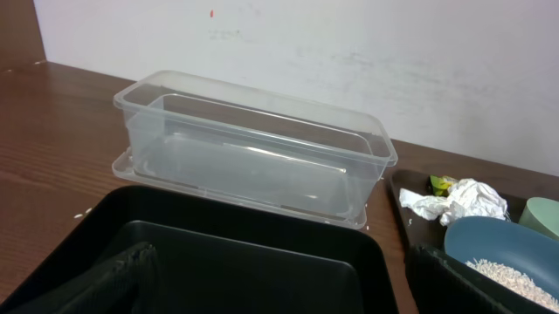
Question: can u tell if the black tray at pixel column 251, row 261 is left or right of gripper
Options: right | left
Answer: left

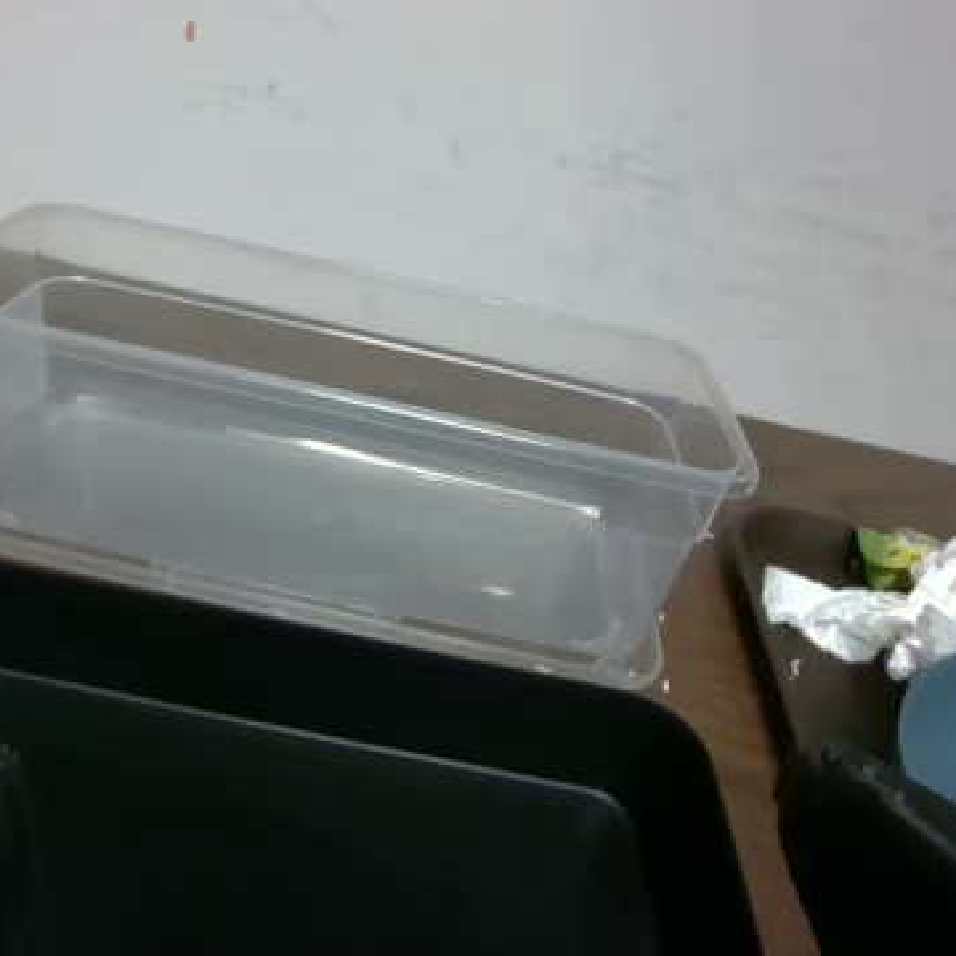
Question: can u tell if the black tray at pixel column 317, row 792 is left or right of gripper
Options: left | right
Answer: left

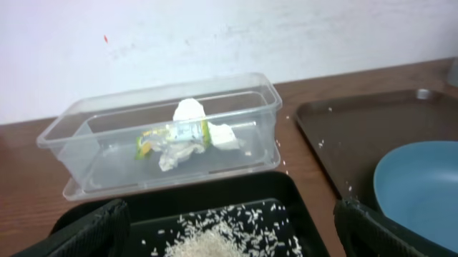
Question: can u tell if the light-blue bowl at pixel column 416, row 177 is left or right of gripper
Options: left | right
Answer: right

